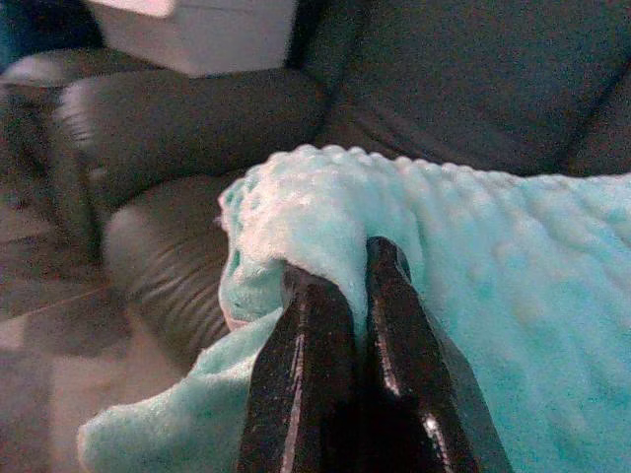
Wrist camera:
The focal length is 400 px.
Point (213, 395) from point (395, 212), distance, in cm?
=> 7.2
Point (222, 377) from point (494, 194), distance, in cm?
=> 10.4
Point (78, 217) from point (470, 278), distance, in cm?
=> 89.5
